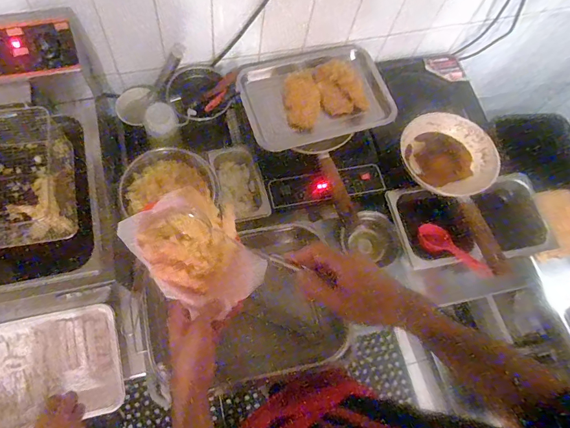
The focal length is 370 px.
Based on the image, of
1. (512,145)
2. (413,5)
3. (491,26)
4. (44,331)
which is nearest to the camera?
(44,331)

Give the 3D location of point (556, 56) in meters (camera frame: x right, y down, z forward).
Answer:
(0.831, -0.485, 1.309)

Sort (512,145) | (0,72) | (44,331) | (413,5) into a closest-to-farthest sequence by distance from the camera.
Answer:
(0,72), (44,331), (413,5), (512,145)

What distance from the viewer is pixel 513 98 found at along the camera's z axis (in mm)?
1487

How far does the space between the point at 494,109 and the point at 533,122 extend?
5.66 inches

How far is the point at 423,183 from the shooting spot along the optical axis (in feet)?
2.732

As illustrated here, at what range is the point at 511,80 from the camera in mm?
1436

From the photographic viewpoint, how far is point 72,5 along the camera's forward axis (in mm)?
613

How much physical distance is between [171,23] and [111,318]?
0.572 meters

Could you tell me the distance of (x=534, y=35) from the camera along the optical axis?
126.7 centimetres

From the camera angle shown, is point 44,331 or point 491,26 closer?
point 44,331

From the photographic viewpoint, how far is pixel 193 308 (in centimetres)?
52.3

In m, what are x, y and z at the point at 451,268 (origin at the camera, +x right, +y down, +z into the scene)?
(0.330, 0.113, 0.793)

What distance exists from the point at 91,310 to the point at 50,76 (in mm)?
426

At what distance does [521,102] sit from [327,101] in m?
1.009

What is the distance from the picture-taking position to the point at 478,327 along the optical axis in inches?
29.99

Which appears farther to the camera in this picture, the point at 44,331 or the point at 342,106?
the point at 342,106

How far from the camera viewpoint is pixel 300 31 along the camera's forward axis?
2.675 ft

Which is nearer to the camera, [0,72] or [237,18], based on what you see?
[0,72]

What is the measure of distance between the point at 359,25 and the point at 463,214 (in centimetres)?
45.8

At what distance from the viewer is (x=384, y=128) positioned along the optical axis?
83.7cm

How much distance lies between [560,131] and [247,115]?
4.029 feet

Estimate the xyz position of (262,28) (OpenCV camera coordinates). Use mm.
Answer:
(-53, -375, 782)
